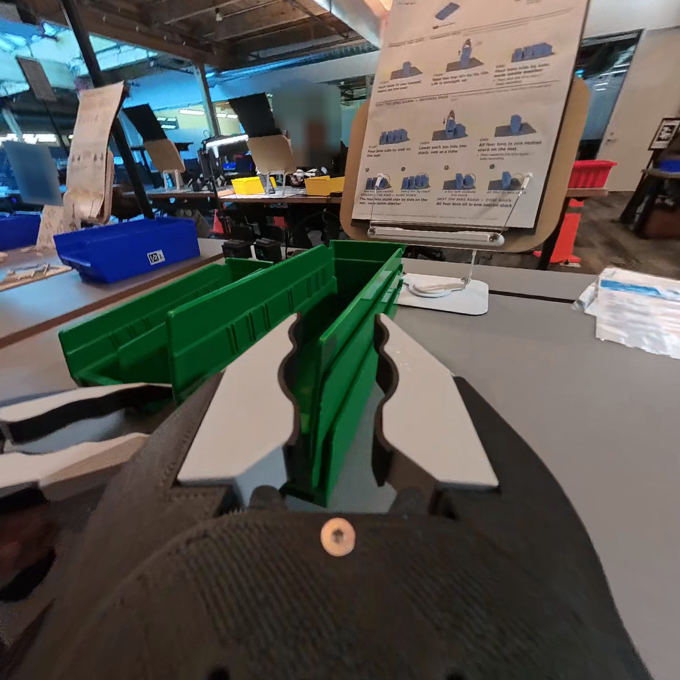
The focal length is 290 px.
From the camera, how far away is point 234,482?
6.2 cm

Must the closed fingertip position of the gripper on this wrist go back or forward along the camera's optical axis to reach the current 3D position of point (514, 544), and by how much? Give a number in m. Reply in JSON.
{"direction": "back", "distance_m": 0.100}

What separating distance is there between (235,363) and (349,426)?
5.27 inches

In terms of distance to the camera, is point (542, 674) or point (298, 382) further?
point (298, 382)

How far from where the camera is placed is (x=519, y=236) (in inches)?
16.67

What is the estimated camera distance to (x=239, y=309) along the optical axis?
8.80 inches

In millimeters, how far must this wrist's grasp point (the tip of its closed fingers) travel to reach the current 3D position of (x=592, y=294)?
643

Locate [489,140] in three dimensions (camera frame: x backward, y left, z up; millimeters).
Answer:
(-419, -219, 293)

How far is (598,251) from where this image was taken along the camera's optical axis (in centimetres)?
289.7

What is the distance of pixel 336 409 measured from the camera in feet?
0.59

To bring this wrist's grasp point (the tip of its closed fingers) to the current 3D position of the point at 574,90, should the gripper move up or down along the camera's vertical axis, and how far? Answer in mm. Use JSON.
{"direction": "up", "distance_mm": 317}

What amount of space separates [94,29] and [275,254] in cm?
738.3

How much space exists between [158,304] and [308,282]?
245mm

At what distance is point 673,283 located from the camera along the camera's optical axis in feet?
1.90

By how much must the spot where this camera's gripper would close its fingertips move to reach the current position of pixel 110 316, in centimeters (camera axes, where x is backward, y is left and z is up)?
(-20.8, 29.0, 1.5)

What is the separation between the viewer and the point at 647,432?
0.29m

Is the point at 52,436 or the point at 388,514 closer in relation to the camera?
the point at 388,514

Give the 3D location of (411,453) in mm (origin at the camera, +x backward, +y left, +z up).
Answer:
(-68, -17, -27)

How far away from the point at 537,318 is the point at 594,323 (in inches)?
3.30

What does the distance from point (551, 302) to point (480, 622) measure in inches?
25.04

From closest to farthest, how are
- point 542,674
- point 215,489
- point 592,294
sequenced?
point 542,674
point 215,489
point 592,294

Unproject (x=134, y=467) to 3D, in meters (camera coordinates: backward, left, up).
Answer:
(-0.065, 0.047, -0.029)

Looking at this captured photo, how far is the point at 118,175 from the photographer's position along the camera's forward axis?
4.08 meters

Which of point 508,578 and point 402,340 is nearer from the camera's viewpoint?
point 508,578

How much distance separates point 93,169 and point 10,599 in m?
1.25

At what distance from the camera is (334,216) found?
199.9cm

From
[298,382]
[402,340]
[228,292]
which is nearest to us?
[402,340]
